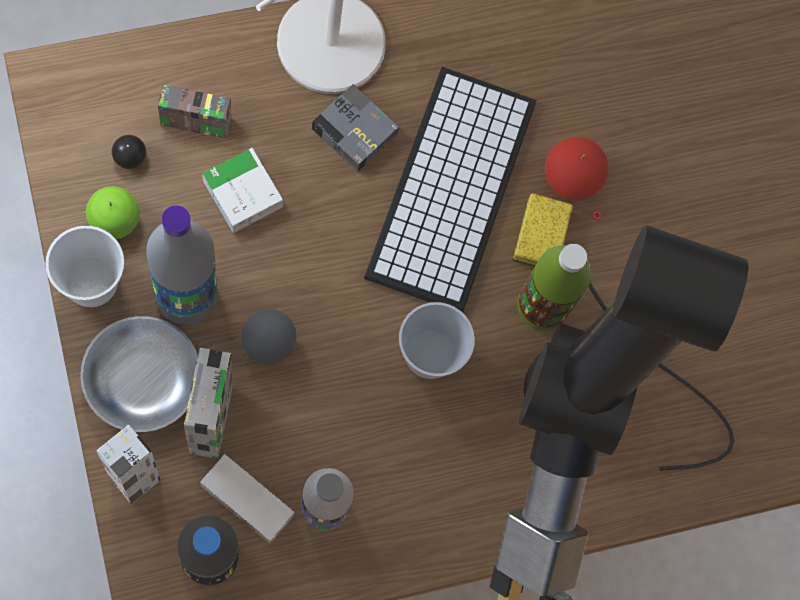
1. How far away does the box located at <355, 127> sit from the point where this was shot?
212 cm.
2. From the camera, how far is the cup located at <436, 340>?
208 cm.
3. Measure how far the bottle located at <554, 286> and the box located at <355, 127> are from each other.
35 cm.
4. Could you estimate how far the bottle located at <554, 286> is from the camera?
195 cm.
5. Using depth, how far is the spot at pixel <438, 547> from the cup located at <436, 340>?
25 cm.
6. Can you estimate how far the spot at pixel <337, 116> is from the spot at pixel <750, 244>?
55 cm.
